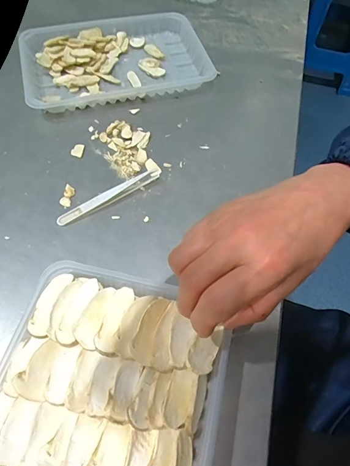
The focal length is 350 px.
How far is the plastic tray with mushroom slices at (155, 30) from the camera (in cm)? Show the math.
Edge pixels: (22, 78), (207, 53)
Physical size across the view ~ 24.9 cm
Size in the image = sqrt((207 - 22)**2 + (78 - 53)**2) = 187 px
Distance = focal length * physical size / size in the image = 350 * 24.9 / 187 = 46.6 cm
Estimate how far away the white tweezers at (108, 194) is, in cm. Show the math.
Edge pixels: (56, 223), (160, 170)
Physical size across the view ~ 11.9 cm
Size in the image = sqrt((160 - 56)**2 + (223 - 170)**2) = 117 px
Distance = focal length * physical size / size in the image = 350 * 11.9 / 117 = 35.6 cm
